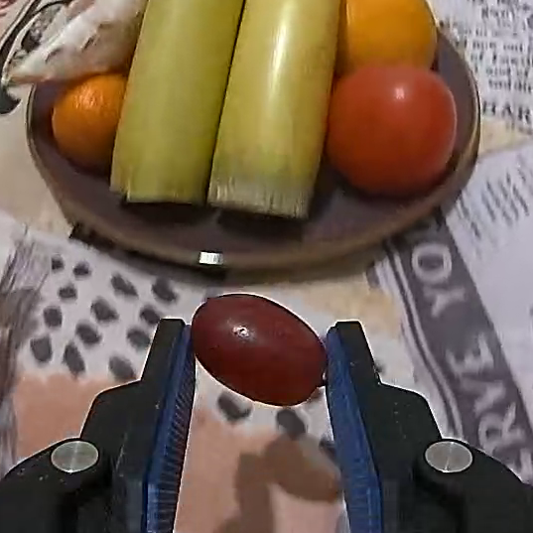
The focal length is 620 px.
Operator: Coming at the red tomato near (x=395, y=115) from the side opposite the red fruit near (x=257, y=348): is that the right or left in the camera image?
A: right
B: left
Robot: A
Operator: If the red tomato near (x=395, y=115) is tapped gently on its left side as the camera sees it, so it shifts a bit, are the red fruit near (x=257, y=348) and the red tomato near (x=395, y=115) closer together or further apart afterwards?
A: further apart
B: closer together
Robot: A
Operator: Cropping in from just one edge, from which edge, top or bottom, would the red tomato near (x=395, y=115) survive longer than the red fruit near (x=257, y=348)?
A: bottom
B: top
Robot: A
